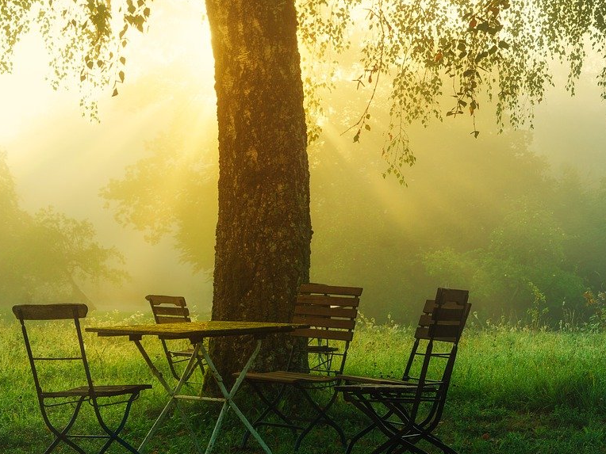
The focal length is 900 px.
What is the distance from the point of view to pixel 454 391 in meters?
9.90

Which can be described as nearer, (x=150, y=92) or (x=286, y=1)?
(x=286, y=1)

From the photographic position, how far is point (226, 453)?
717 cm

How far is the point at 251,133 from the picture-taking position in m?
8.56

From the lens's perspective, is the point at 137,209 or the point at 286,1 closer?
the point at 286,1

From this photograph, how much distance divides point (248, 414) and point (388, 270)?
92.0 ft

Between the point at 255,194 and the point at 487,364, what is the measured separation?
14.2ft

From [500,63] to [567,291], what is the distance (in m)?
26.1

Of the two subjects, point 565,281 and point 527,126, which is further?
point 527,126

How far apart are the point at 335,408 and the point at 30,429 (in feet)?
9.40

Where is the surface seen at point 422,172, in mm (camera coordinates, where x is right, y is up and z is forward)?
(5072, 2325, 38059)

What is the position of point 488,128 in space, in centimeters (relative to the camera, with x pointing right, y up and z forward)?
(824, 437, 3961)

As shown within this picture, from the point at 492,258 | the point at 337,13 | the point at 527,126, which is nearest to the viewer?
the point at 337,13

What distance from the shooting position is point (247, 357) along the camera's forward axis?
841cm

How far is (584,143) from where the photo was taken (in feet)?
226

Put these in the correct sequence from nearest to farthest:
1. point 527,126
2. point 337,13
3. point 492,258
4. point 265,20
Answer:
point 265,20 < point 337,13 < point 492,258 < point 527,126

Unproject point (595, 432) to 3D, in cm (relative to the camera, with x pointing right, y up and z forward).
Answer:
(262, -184, 804)

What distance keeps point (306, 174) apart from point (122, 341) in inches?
373

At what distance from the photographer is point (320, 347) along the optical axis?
829 cm

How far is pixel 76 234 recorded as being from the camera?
47.5 meters

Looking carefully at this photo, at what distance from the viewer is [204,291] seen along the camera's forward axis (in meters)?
61.7

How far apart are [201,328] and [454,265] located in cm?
2947

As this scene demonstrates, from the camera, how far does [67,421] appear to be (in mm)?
8825
